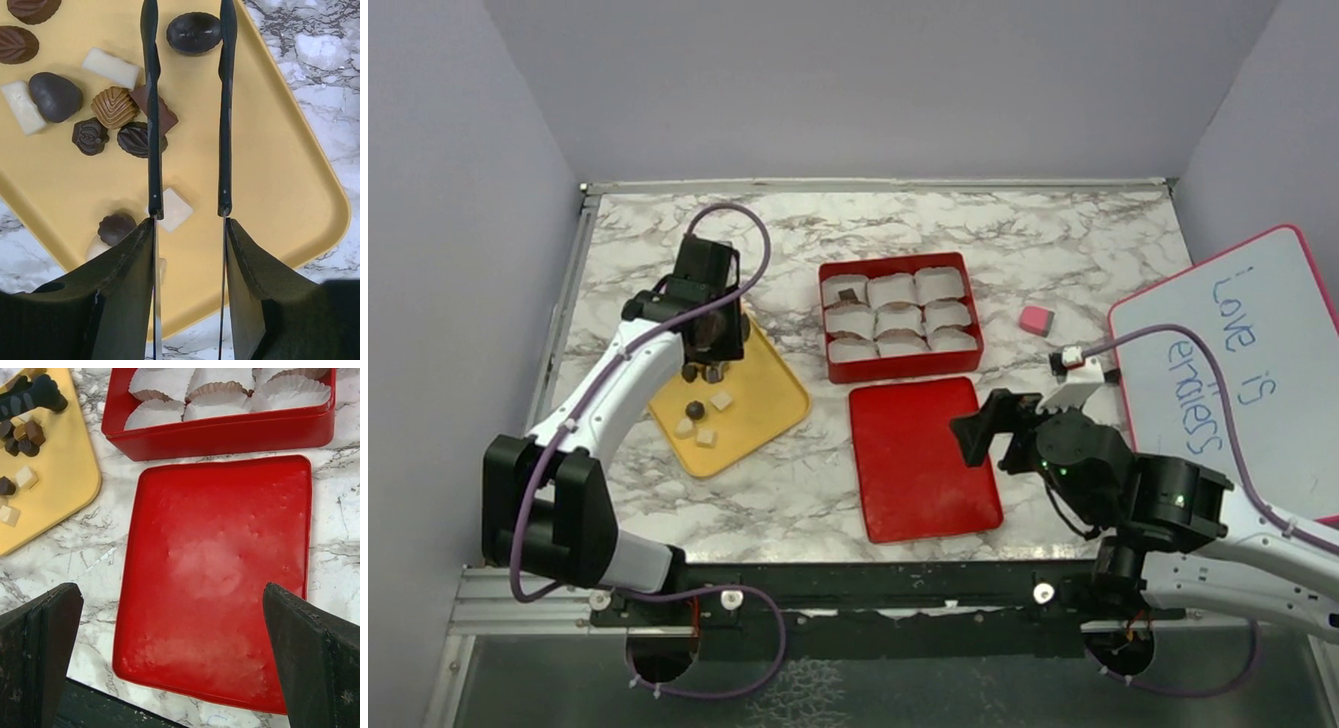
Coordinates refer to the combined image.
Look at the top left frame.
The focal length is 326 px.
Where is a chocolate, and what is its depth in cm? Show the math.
Location: (110, 108)
Opposite edges: (103, 90), (124, 124)
Apparent span = sqrt((124 - 103)^2 + (124 - 90)^2) = 40 px
Physical span: about 2.6 cm
Depth = focal length * physical span / apparent span = 326 * 2.6 / 40 = 21.2 cm
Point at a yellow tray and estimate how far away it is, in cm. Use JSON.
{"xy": [275, 172], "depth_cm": 25.3}
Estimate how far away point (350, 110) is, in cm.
24.2
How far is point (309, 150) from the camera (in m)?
0.246
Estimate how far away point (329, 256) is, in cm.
27.9
